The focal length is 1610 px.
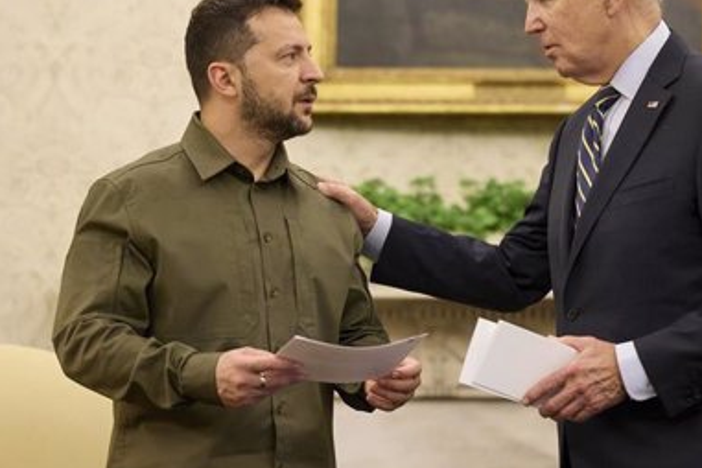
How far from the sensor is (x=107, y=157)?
555 cm

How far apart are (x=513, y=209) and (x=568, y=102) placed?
0.46 metres

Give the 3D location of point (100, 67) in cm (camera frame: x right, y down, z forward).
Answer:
(-86, -57, 557)

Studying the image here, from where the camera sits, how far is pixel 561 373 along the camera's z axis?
270 centimetres

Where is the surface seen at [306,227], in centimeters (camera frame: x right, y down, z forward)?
(-8, -1, 290)

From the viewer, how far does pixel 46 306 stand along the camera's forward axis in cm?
551

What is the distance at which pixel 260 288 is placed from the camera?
9.13 feet

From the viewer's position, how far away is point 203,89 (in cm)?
297

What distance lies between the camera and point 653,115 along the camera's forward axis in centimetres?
288

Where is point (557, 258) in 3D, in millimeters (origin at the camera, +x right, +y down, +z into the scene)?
(387, 47, 3001)

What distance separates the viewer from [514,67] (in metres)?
5.43

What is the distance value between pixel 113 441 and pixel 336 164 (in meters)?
2.75

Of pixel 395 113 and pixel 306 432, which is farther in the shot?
pixel 395 113

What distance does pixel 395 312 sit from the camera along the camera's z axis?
5.29 m

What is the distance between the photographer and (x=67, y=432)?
141 inches

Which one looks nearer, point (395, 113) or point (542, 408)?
point (542, 408)

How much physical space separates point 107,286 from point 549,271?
42.5 inches

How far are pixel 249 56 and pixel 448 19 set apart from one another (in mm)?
2598

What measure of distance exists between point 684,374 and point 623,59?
26.3 inches

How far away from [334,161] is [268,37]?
2525 millimetres

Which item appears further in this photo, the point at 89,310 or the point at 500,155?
the point at 500,155
